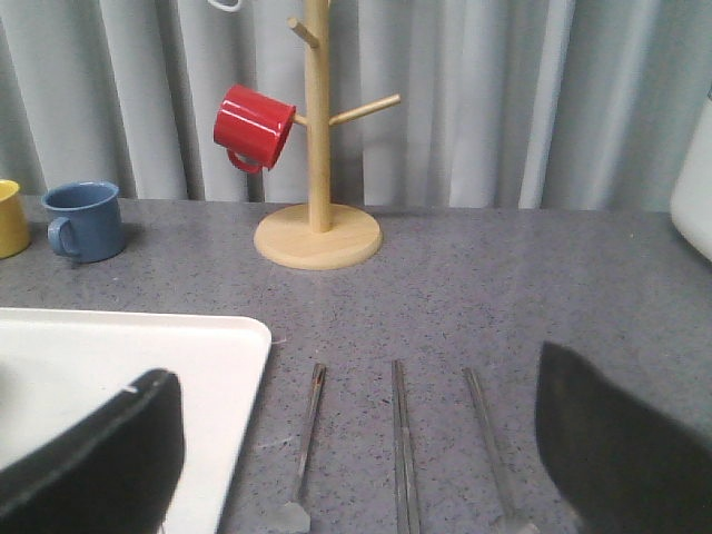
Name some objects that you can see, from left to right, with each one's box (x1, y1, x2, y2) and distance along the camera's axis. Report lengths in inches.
1. white tray: [0, 308, 271, 534], 17.6 in
2. blue mug: [41, 182, 126, 263], 22.7 in
3. red mug: [214, 85, 296, 174], 22.2 in
4. wooden mug tree: [254, 0, 400, 270], 24.9 in
5. metal utensil: [392, 360, 421, 534], 13.6 in

